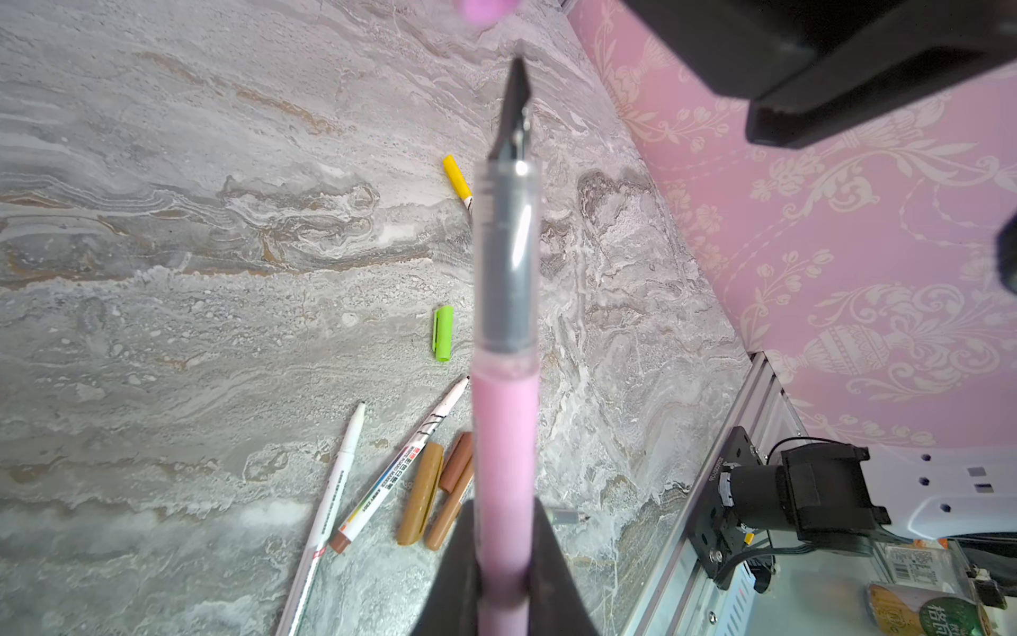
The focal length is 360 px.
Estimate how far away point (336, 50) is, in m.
0.331
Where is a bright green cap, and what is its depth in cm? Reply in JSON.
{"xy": [443, 316], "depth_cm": 28.5}
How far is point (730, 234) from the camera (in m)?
0.600
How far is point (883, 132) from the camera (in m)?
0.464
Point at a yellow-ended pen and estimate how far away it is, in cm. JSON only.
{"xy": [453, 170], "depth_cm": 34.1}
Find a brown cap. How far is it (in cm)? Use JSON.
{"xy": [461, 453], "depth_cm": 25.3}
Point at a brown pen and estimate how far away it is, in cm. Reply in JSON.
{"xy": [439, 522], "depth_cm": 23.3}
